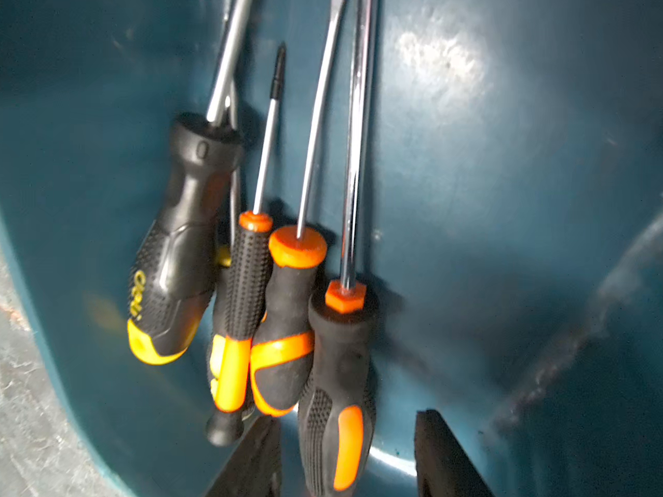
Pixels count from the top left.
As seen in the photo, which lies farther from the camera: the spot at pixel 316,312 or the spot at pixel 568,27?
the spot at pixel 316,312
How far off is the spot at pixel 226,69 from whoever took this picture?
approx. 0.098 meters
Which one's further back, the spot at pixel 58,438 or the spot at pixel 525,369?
the spot at pixel 58,438
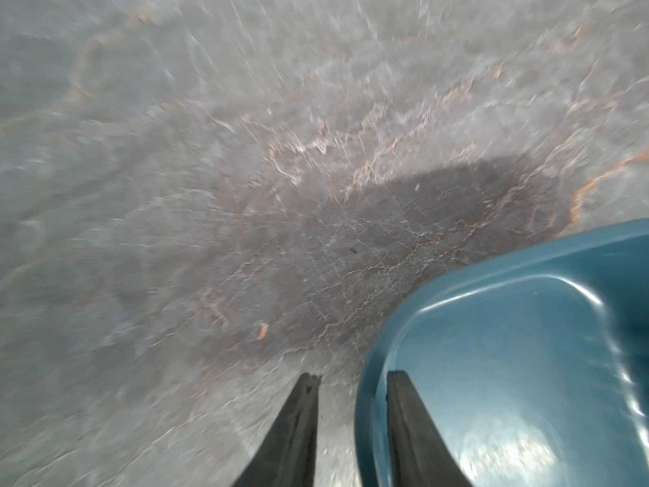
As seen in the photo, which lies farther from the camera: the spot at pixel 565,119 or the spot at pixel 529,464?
the spot at pixel 565,119
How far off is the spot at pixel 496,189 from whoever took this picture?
approx. 0.163 meters
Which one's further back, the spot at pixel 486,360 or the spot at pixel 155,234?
the spot at pixel 155,234
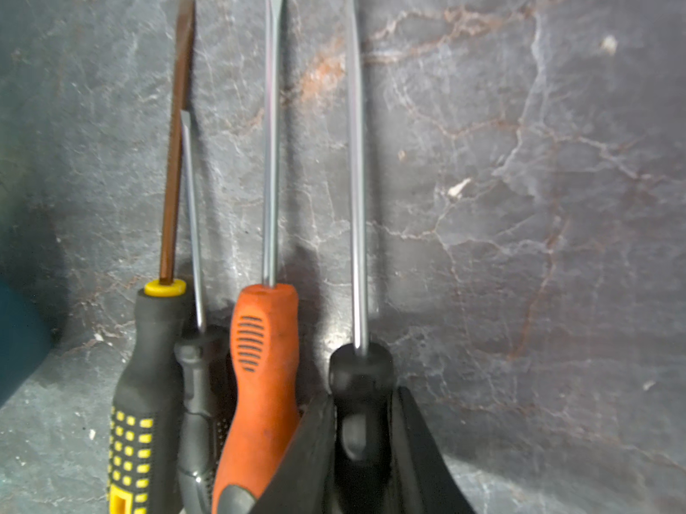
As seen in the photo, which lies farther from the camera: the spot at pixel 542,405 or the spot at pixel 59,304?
the spot at pixel 59,304
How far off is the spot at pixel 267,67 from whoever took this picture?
approx. 0.096 meters
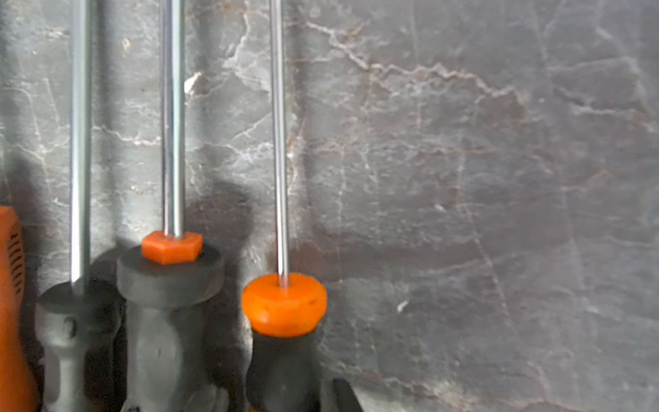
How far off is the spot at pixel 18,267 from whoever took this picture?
approx. 0.113 meters
